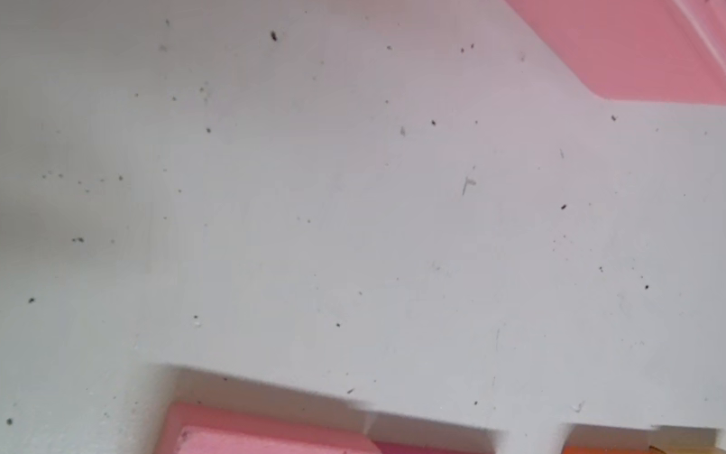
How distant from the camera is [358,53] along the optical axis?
17.5cm

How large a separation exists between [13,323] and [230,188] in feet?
0.184

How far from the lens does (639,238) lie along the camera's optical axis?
23.7 cm

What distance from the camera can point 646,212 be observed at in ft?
0.775

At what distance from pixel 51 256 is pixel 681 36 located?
15.7cm

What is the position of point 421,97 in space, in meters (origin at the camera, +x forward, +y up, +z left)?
(0.185, 0.035, -0.019)

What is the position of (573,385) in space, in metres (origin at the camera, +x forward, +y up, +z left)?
(0.232, -0.061, -0.087)

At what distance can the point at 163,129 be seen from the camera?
158mm

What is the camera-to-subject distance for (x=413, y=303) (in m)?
0.194

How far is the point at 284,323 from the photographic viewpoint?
0.176 m

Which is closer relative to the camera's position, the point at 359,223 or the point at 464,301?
the point at 359,223

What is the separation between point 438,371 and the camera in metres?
0.202

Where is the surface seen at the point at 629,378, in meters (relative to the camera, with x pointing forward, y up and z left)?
(0.247, -0.063, -0.119)

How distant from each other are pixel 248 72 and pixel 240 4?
0.048ft

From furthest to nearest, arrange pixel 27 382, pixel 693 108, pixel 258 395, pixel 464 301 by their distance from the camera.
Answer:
pixel 693 108 → pixel 464 301 → pixel 258 395 → pixel 27 382

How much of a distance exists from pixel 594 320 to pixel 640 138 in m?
0.070

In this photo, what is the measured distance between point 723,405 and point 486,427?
0.161 m

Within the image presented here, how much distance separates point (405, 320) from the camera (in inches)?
7.62

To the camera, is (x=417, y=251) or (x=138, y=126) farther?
(x=417, y=251)

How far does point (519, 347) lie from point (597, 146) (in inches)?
3.00

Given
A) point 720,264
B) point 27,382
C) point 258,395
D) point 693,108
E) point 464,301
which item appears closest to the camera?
point 27,382

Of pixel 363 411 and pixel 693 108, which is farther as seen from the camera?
pixel 693 108

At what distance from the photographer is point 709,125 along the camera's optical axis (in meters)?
0.245
